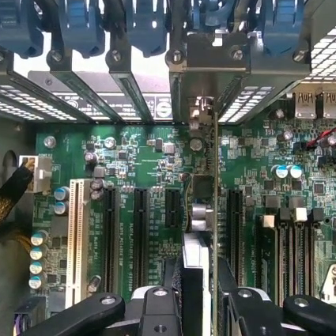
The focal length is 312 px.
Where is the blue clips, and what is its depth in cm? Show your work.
Pixel: (144, 16)
Endpoints: (127, 25), (164, 22)
Size in the image = sqrt((164 - 127)^2 + (25 - 22)^2) = 37 px
Actual size: about 1.1 cm
Distance from the camera = focal length * actual size / size in the image = 312 * 1.1 / 37 = 9.3 cm
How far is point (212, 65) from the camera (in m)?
0.10
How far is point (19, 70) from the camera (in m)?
0.11
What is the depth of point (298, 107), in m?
0.20
